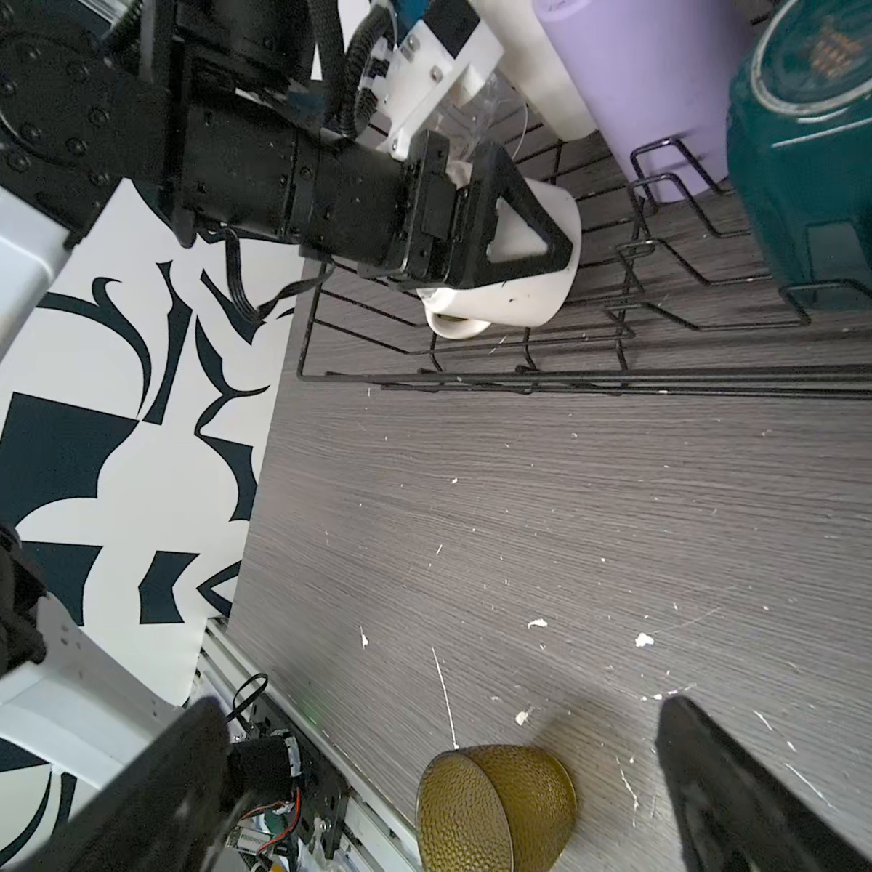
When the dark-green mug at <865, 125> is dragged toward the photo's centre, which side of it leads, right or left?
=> left
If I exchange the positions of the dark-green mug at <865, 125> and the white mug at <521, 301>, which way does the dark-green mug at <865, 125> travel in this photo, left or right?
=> left
